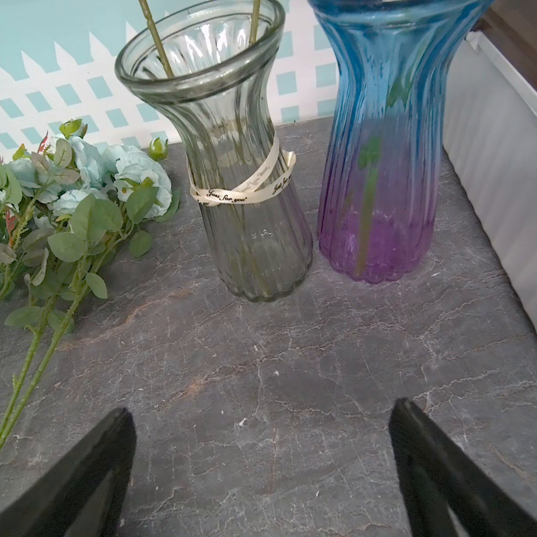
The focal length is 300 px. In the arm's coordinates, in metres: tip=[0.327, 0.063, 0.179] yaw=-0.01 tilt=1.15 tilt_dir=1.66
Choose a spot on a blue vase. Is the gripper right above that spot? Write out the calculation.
Blue vase: pixel (396, 40)
Where the gripper would land: (306, 482)
Offset right in the image ≈ 0.076 m
Offset up in the image ≈ 0.149 m
Image right, in the arm's axes = (cos(yaw), sin(yaw)) = (cos(-0.01), sin(-0.01)) = (1.000, -0.010)
Image up, in the arm's axes = (-sin(yaw), cos(yaw)) = (0.010, 1.000)
Move = offset right * image right + offset up * image up = 0.076 * (1.000, -0.010) + 0.149 * (0.010, 1.000) = (0.077, 0.148) m
Goal = tip + move = (0.327, 0.063) + (0.077, 0.148) = (0.404, 0.211) m
Length of the move = sqrt(0.077^2 + 0.148^2) = 0.167 m
Lined up (within 0.02 m)? 0.167 >= 0.02, so no
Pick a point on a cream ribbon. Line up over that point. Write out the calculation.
Cream ribbon: pixel (244, 194)
Where the gripper would land: (306, 482)
Offset right in the image ≈ -0.018 m
Offset up in the image ≈ 0.147 m
Image right, in the arm's axes = (cos(yaw), sin(yaw)) = (cos(-0.01), sin(-0.01)) = (1.000, -0.010)
Image up, in the arm's axes = (-sin(yaw), cos(yaw)) = (0.010, 1.000)
Move = offset right * image right + offset up * image up = -0.018 * (1.000, -0.010) + 0.147 * (0.010, 1.000) = (-0.017, 0.147) m
Goal = tip + move = (0.327, 0.063) + (-0.017, 0.147) = (0.310, 0.210) m
Length of the move = sqrt((-0.017)^2 + 0.147^2) = 0.148 m
Lined up before the move (within 0.02 m)? 0.148 >= 0.02, so no
